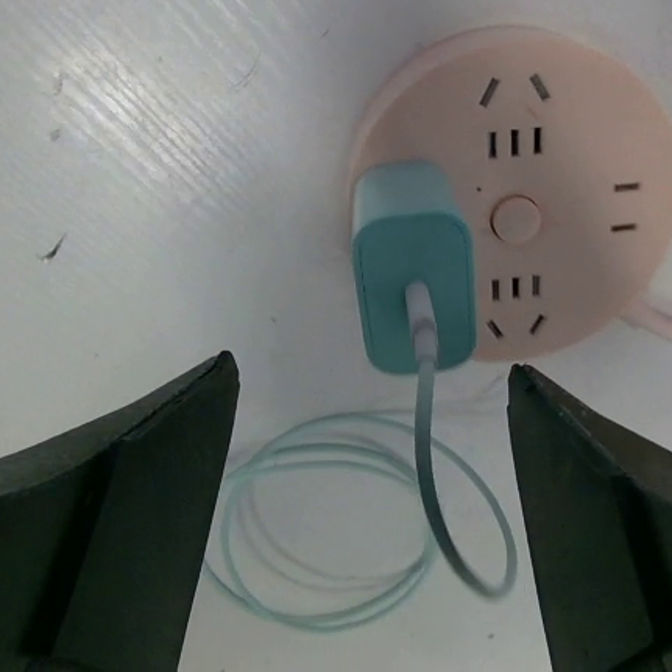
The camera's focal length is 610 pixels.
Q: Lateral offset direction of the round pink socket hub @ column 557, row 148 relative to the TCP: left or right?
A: Right
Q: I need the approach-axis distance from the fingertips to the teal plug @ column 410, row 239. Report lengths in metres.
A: 0.015 metres
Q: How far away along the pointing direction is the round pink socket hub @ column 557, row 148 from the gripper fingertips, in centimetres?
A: 6.0 centimetres
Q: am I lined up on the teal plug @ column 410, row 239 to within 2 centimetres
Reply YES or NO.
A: NO
